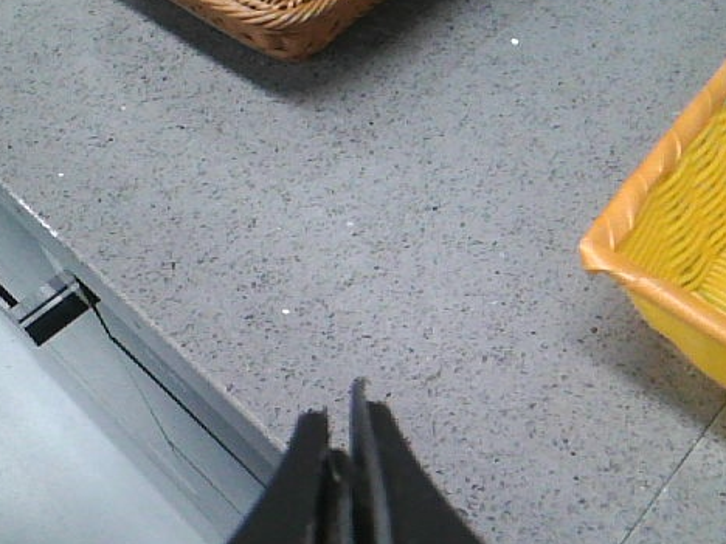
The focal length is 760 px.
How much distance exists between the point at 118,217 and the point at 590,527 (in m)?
0.277

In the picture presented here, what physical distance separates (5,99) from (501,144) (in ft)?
0.995

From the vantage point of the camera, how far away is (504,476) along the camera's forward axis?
326mm

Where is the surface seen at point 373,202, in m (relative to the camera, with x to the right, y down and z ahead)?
(0.005, -0.038, 0.414)

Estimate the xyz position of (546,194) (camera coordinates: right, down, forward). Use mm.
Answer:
(98, -42, 414)

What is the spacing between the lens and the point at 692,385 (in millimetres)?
349

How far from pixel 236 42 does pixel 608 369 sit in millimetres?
306

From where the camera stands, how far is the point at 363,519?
0.092m

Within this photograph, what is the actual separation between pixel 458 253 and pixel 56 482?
39.40 inches

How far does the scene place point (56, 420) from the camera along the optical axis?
1232mm

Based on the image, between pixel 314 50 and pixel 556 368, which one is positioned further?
pixel 314 50

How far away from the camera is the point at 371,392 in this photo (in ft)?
1.144

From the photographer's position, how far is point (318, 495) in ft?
0.287

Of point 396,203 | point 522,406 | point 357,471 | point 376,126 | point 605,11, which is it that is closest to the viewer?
point 357,471

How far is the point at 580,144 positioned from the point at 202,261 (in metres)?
0.220

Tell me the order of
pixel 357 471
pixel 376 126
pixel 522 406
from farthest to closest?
pixel 376 126, pixel 522 406, pixel 357 471

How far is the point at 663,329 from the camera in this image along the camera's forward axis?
31.2 centimetres

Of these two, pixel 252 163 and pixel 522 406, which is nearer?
pixel 522 406

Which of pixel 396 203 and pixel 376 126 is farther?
pixel 376 126

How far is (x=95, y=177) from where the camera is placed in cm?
42.8

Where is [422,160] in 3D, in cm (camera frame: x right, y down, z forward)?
(3.4, -6.3, 43.0)

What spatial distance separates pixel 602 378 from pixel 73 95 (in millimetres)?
348

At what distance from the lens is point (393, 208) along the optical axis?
411 millimetres
